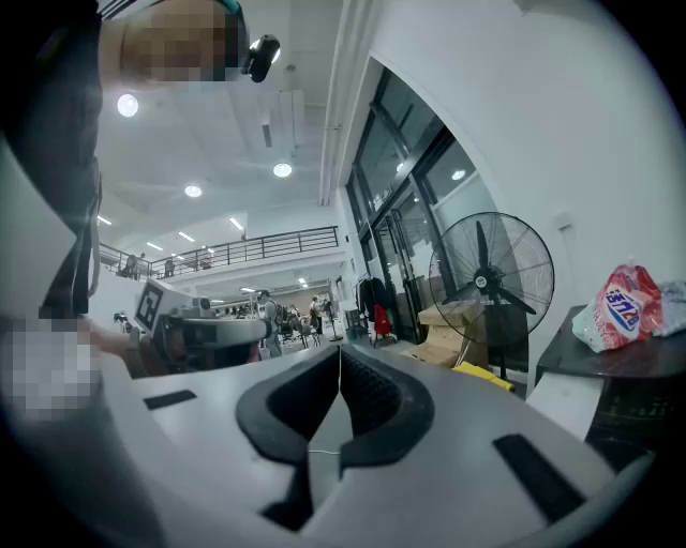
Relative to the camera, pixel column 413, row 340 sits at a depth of 257.7cm.
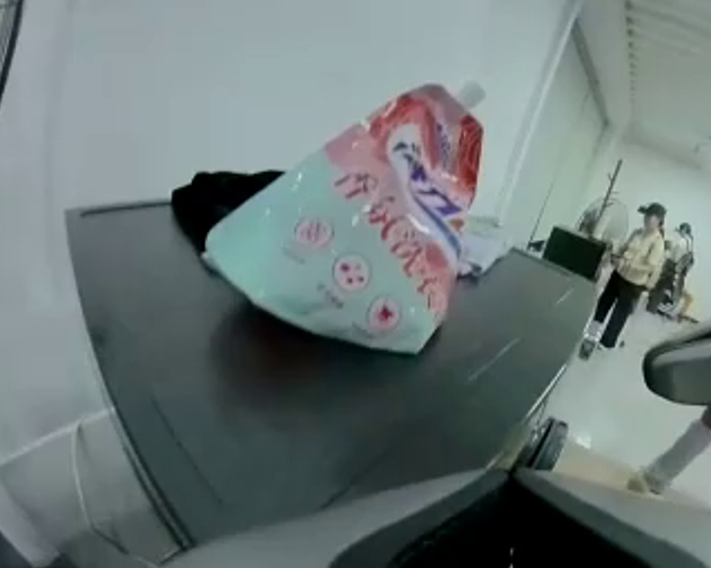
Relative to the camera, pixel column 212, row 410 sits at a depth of 17.1cm.
